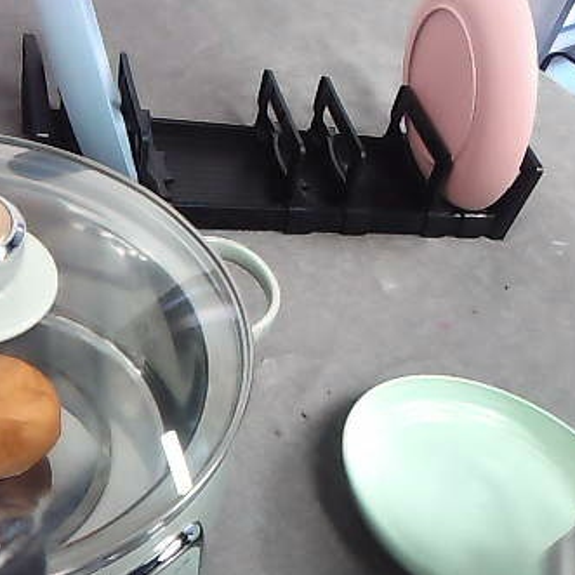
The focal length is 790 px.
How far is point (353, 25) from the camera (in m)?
0.928
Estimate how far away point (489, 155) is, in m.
0.612
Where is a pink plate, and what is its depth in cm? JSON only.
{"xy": [471, 37], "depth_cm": 58.5}
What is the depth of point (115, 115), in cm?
50.2
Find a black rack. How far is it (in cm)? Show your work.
Position in the image: (263, 176)
Endpoints: (317, 229), (333, 86)
Size in pixels = √((333 − 317)² + (229 − 86)²) = 144 px
Real size ≈ 12.2 cm
Distance = focal length × real size / size in pixels = 790 × 12.2 / 144 = 66.9 cm
